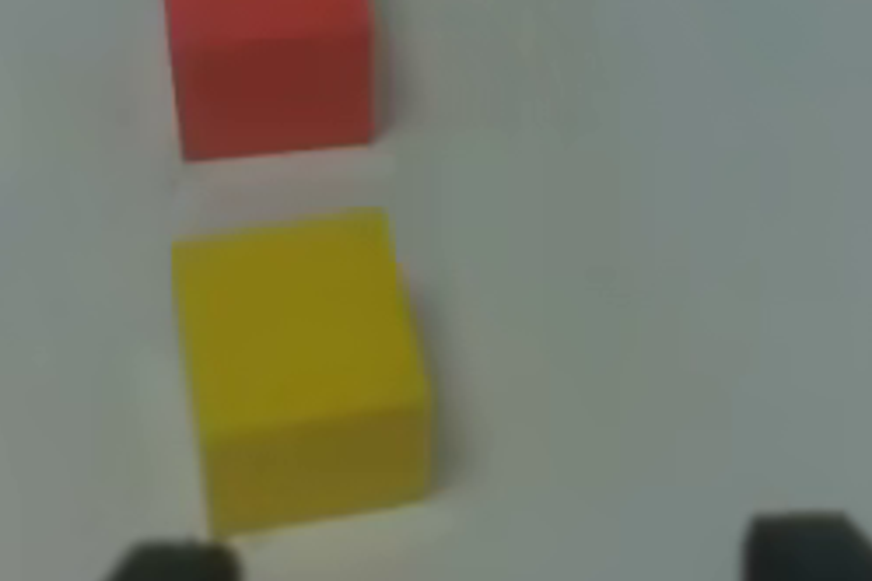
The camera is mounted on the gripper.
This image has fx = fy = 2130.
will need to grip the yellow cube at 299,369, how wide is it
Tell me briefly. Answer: To grasp the yellow cube at 299,369, the gripper must open about 4.1 cm.
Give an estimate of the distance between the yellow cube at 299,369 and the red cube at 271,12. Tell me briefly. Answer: From the yellow cube at 299,369 to the red cube at 271,12 it is 8.0 cm.
